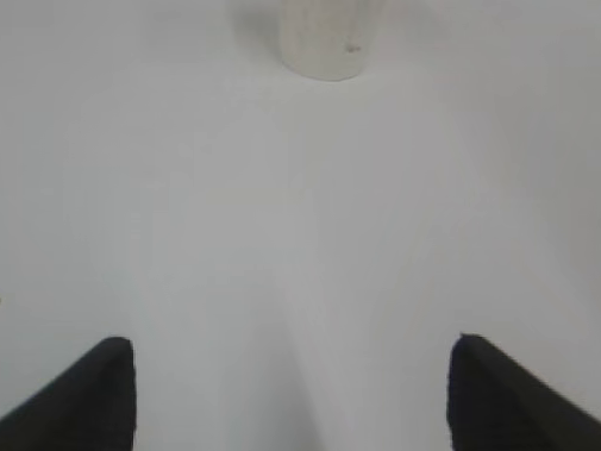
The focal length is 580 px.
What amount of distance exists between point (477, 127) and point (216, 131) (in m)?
0.141

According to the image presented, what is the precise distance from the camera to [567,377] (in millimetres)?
222

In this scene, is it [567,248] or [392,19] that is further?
[392,19]

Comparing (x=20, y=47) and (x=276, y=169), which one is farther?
(x=20, y=47)

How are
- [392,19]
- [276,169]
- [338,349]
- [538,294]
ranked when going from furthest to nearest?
[392,19], [276,169], [538,294], [338,349]

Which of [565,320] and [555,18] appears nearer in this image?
[565,320]

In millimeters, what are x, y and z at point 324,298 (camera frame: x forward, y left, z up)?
(233, -9, -29)

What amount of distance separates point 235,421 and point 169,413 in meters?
0.022

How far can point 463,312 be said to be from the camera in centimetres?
23.7

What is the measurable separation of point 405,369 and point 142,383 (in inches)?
3.70

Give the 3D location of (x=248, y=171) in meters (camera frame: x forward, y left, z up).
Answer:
(0.277, 0.025, 0.025)

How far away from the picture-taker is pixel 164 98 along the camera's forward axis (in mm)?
308

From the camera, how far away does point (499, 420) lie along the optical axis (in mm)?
97

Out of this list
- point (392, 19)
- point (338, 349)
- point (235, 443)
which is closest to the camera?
point (235, 443)

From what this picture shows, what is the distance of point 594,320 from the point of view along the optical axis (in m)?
0.242

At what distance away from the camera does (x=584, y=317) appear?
24.3 centimetres

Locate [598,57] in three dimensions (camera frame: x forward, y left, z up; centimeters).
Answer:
(38.7, -19.2, 10.8)

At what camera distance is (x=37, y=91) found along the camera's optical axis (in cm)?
29.8

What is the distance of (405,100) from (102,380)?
0.268 meters

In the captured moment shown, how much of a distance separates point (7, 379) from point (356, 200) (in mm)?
160

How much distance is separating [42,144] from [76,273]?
80mm

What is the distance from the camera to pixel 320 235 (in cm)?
25.6

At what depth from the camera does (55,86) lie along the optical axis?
0.303 metres
